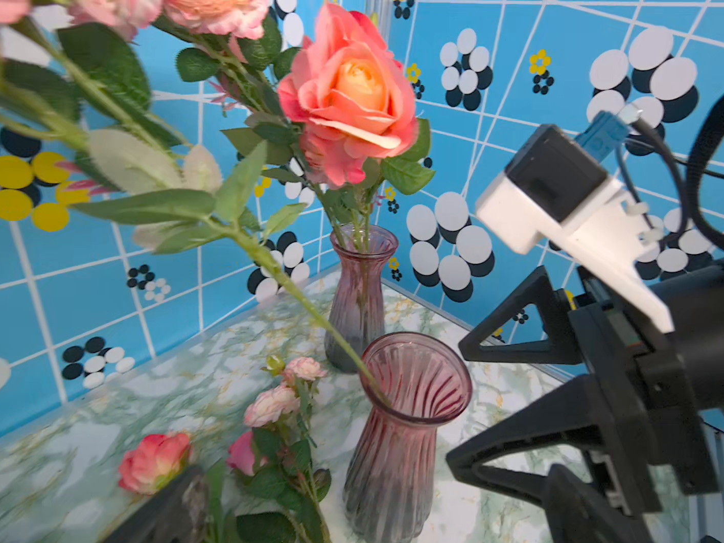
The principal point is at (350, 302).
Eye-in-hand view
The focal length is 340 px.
Question: What is the vector from the point where the gripper's fingertips close together to the pink rose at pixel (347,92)? Camera axes: x right, y down, z forward. Unit: centimetres.
Answer: (-1.2, -15.0, 9.0)

Question: With the camera at the origin and axes x right, y down, z forward, what are the coordinates of the vase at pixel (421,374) in centimetres?
Answer: (5.3, 7.9, 34.1)

Question: camera frame is x right, y down, z forward. where is the pink flower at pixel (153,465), in centimetres?
Answer: (-23.7, 18.2, 37.6)

